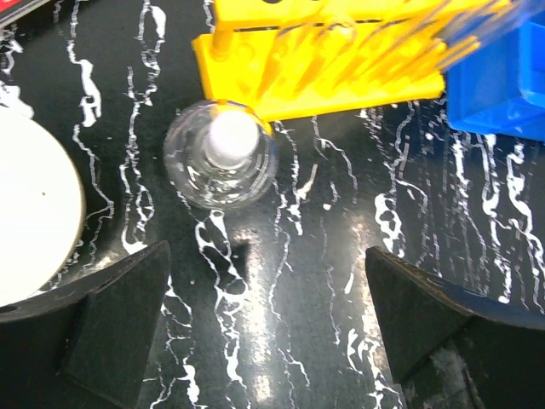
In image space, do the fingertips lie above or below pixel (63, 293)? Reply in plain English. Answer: In the picture, the fingertips are above pixel (63, 293).
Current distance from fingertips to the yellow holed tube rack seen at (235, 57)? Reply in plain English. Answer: The gap is 18.8 cm.
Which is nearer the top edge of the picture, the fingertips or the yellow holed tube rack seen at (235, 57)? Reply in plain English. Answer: The yellow holed tube rack seen at (235, 57) is closer to the top edge than the fingertips.
